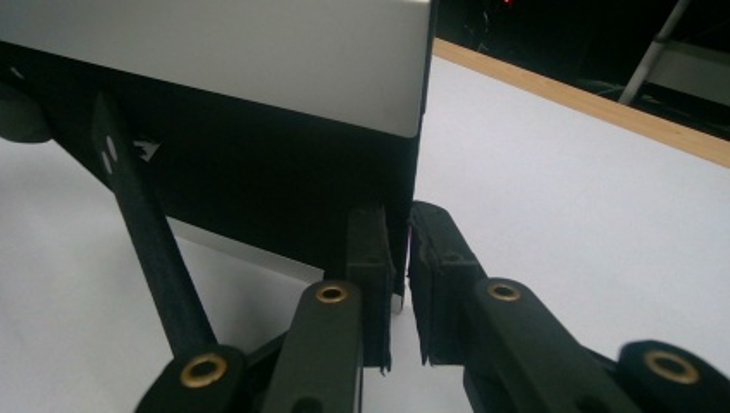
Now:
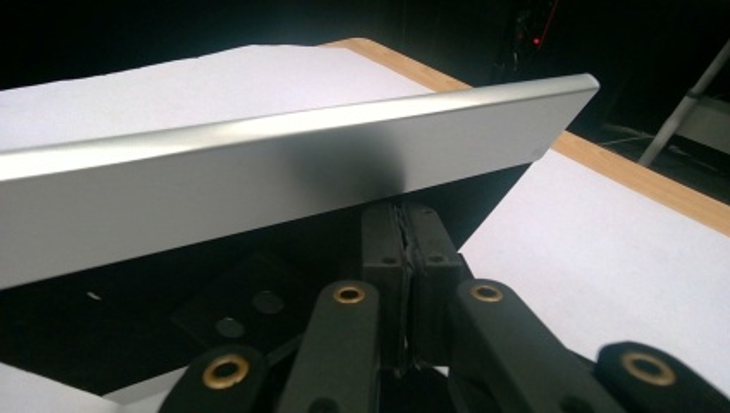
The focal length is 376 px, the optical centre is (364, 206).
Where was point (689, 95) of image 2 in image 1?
[656, 40]
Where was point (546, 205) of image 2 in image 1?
[484, 126]
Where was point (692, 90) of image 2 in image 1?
[659, 35]
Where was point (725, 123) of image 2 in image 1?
[693, 66]
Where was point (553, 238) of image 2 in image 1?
[488, 152]
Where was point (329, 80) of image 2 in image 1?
hidden
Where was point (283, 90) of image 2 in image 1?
hidden
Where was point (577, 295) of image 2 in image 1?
[506, 196]
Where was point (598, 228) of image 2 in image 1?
[532, 141]
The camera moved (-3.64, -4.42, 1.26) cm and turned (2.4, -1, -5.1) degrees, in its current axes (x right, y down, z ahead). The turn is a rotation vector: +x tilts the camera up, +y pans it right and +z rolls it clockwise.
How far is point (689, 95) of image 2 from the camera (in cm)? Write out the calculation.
Match in image 1: (656, 40)
Lens distortion: small
Without the rotation = (656, 40) rotated by (-2.4, 1, 5.1) degrees = (675, 83)
Parallax in x = 675 - 689 = -14 px
Pixels from centre = 675 - 364 = 311 px
Depth = (focal length * move right - pixels from centre * move ahead) / parallax = (376 * (-3.64) - 311 * 1.26) / (-14) = (-1368.64 - 391.86) / (-14) = -1760.5 / (-14) = 125.8 cm
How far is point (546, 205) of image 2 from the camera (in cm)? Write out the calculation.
Match in image 1: (484, 126)
Lens distortion: small
Without the rotation = (484, 126) rotated by (-2.4, 1, 5.1) degrees = (496, 153)
Parallax in y = 153 - 205 = -52 px
Pixels from centre = 153 - 206 = -53 px
Depth = (focal length * move down - pixels from centre * move ahead) / parallax = (376 * (-4.42) - (-53) * 1.26) / (-52) = (-1661.92 - (-66.78)) / (-52) = -1595.14 / (-52) = 30.7 cm
